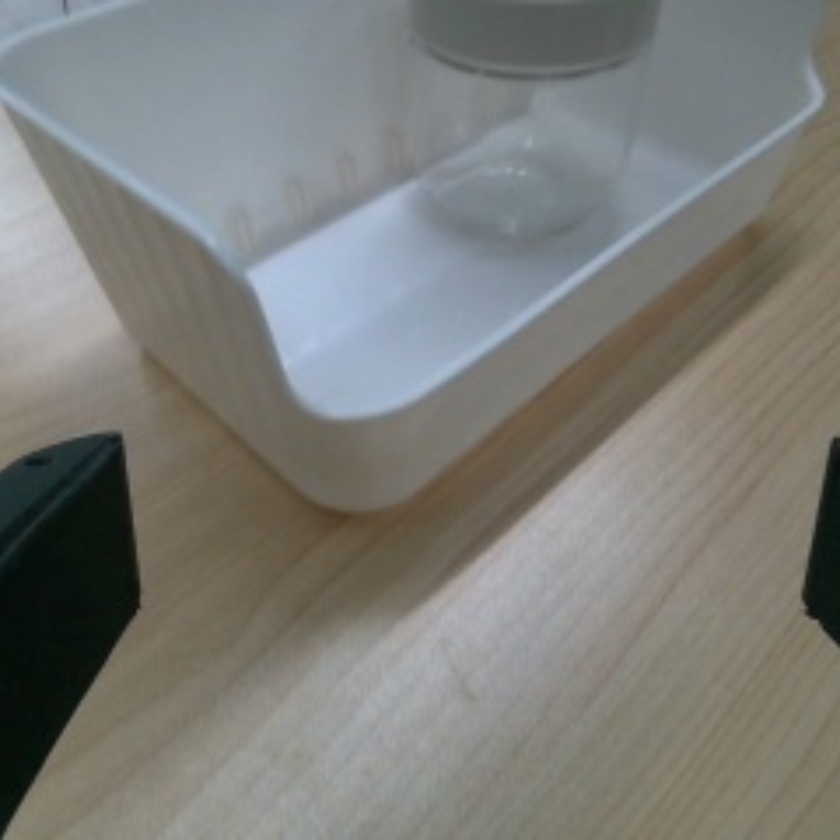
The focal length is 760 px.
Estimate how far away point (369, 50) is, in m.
0.278
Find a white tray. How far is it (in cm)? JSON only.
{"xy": [362, 330], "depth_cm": 25.3}
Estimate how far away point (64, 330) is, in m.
0.262
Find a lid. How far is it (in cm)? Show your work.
Position in the image: (495, 36)
Edges: (418, 38), (649, 38)
Size in pixels = 649 - 418 = 231 px
Actual size ≈ 6.9 cm
Depth = focal length · actual size / size in pixels = 760 · 6.9 / 231 = 22.7 cm
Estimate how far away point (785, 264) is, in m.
0.273
